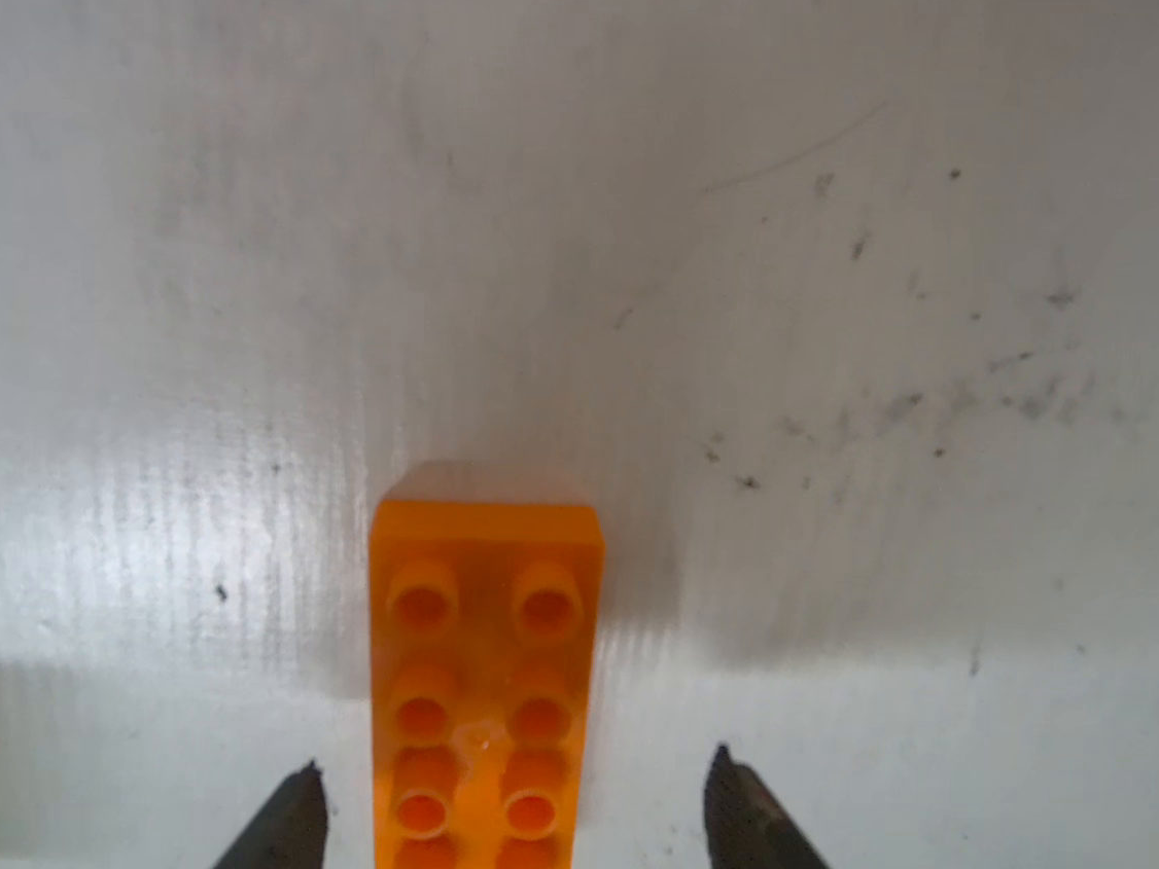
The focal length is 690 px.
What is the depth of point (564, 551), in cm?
9.2
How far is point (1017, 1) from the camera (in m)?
0.088
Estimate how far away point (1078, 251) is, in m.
0.099
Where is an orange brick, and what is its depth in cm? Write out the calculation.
Pixel: (486, 576)
Edges: (373, 710), (587, 710)
Apparent span = 587 - 373 = 214 px
Physical span: about 2.9 cm
Distance = focal length * physical span / apparent span = 690 * 2.9 / 214 = 9.4 cm
